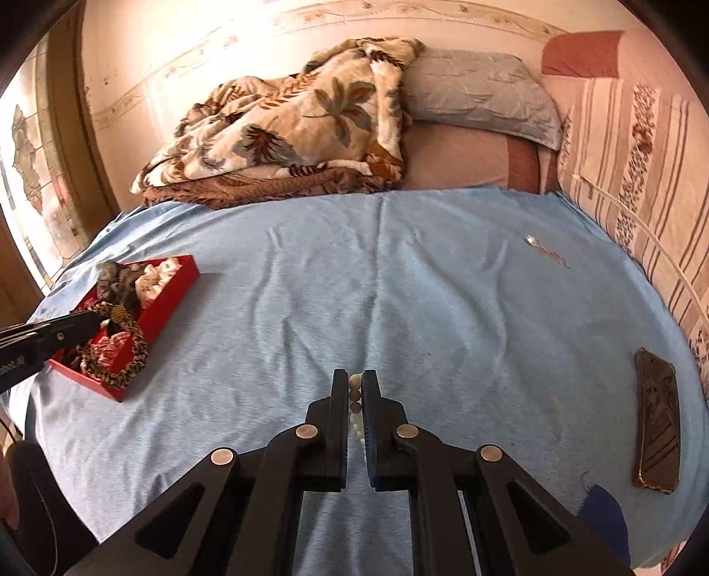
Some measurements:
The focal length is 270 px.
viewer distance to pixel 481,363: 213 mm
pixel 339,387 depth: 105 mm
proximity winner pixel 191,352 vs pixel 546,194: pixel 191,352
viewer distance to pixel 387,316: 272 mm
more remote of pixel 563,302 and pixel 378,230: pixel 378,230
